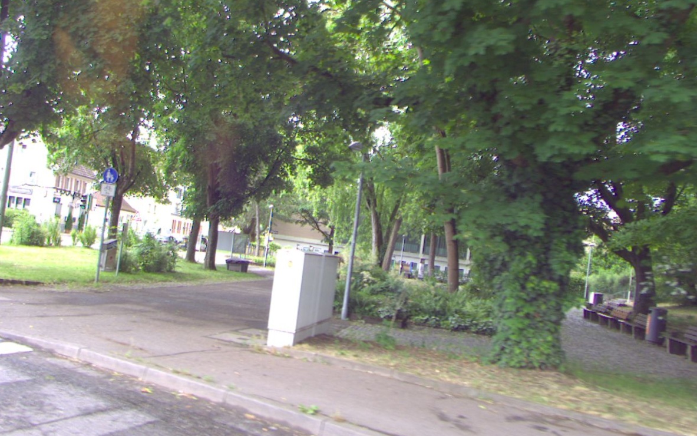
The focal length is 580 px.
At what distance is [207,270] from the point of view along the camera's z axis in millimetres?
26027

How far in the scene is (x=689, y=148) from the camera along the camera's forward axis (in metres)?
5.80

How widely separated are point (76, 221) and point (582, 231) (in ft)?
205

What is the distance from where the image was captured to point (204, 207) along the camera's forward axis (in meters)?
26.8

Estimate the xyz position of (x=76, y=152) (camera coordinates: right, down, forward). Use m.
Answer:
(-11.84, -2.77, 24.31)

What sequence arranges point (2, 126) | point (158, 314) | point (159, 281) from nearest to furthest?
point (158, 314) → point (2, 126) → point (159, 281)

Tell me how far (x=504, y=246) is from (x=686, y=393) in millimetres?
3601

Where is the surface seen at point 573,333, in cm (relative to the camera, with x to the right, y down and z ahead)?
(672, 337, 1829)

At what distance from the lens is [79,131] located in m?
25.0

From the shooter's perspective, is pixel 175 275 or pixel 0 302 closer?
pixel 0 302

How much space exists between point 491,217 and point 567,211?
1.46 metres

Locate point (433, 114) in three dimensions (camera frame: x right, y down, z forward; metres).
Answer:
(1.10, -1.31, 7.89)

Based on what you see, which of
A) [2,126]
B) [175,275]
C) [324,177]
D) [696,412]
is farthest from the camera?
[324,177]

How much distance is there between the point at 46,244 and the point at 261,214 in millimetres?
27238

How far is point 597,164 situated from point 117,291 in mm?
10898

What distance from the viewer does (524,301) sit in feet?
27.2

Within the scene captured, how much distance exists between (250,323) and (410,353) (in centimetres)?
370

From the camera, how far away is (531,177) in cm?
800

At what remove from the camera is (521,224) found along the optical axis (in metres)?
8.49

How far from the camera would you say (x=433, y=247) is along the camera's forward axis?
61352 mm

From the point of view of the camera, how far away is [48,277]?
13.3m

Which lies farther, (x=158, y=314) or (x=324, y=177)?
(x=324, y=177)

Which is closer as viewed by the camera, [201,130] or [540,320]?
[540,320]
